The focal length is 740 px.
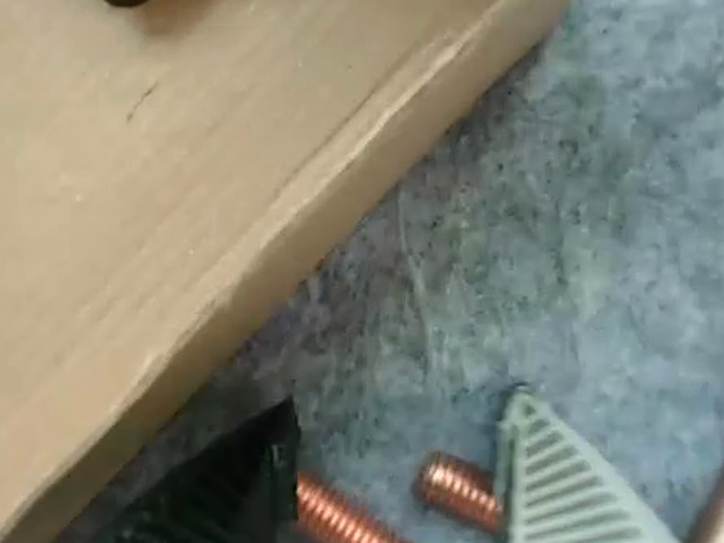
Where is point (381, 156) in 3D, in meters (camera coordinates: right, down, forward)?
(0.002, -0.014, 0.089)

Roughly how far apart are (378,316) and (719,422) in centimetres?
5.8

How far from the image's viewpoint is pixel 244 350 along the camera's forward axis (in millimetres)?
128

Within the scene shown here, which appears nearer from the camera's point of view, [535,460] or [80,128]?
[535,460]

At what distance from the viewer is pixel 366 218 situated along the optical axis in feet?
0.413

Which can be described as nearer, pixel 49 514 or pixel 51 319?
pixel 49 514

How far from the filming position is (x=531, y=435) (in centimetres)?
11.1

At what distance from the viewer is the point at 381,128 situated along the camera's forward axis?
77mm

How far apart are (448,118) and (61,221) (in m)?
0.070

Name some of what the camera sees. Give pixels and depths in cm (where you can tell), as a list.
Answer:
- brown cardboard box (306,234)
- grey carpet (665,169): 12.2 cm

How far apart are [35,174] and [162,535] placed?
7.1cm

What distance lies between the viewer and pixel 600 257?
12.3 centimetres

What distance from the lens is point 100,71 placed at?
0.423 feet

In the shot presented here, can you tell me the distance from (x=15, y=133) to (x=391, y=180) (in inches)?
2.69

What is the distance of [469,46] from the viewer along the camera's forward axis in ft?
0.263

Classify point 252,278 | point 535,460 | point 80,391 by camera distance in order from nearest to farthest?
1. point 252,278
2. point 535,460
3. point 80,391

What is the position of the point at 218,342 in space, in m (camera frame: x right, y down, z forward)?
(-0.019, 0.010, 0.099)

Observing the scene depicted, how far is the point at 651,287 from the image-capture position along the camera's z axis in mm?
122
